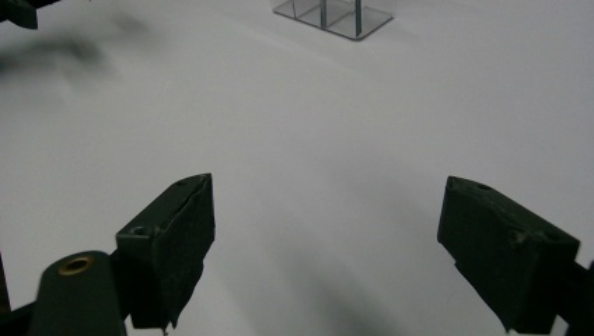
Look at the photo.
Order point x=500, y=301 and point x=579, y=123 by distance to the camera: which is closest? Should be point x=500, y=301.
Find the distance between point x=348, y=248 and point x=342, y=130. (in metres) Around 0.086 metres, point to point.
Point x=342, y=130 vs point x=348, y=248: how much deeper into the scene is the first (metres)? 0.052 metres behind.
